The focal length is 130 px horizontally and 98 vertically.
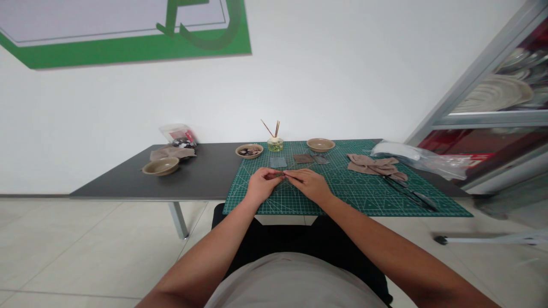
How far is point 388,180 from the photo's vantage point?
404mm

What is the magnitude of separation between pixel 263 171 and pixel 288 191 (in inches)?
4.40

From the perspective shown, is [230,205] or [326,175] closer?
[230,205]

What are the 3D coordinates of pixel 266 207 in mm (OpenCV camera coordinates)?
(-13, 189, 360)

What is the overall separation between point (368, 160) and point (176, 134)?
0.844 metres

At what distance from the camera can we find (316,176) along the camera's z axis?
0.342 meters

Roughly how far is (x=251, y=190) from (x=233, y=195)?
97 millimetres

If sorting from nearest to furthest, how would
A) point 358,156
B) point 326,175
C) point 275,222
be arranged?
1. point 326,175
2. point 358,156
3. point 275,222

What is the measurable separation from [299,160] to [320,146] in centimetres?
13.2

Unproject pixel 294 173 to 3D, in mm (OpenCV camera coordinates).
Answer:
(61, 69, 362)

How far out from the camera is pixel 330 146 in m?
0.563

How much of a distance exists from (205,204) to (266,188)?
1.074m

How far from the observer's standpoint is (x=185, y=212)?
1080 millimetres

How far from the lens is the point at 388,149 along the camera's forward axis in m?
0.503

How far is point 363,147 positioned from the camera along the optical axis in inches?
23.08

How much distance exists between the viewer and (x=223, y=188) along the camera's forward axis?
0.553m

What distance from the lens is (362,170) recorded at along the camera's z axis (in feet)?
1.479

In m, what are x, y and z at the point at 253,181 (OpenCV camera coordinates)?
(-0.049, 0.094, 0.348)

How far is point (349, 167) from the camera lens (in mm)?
469

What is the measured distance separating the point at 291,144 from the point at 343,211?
0.421m

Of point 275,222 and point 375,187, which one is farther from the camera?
point 275,222

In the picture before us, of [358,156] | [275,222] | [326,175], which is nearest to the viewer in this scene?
[326,175]
